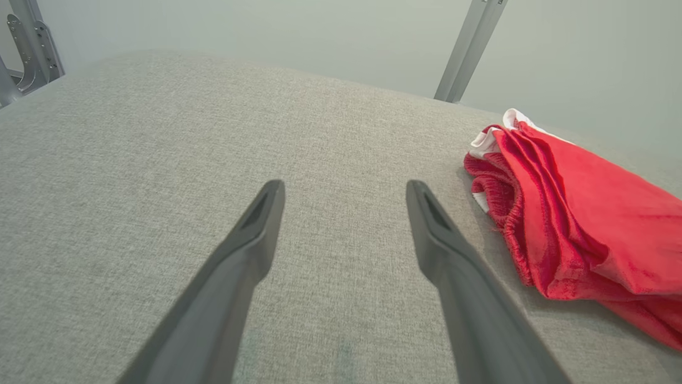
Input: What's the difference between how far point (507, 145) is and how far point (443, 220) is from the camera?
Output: 12.9 centimetres
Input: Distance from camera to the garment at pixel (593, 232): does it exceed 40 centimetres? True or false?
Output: false
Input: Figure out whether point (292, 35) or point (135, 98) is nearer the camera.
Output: point (135, 98)
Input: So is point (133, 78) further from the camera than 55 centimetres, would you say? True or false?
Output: false
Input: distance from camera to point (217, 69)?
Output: 34.5 centimetres
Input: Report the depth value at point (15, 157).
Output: 20.0 centimetres
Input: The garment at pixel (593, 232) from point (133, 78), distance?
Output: 40.7 centimetres
